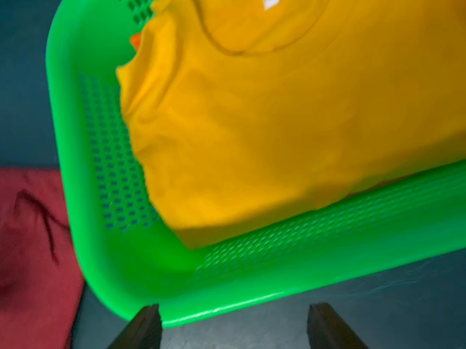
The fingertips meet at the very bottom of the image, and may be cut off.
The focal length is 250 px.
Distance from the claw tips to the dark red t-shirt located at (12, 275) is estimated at 0.329 m.
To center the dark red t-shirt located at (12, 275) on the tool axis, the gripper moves 0.258 m to the left and 0.131 m down.
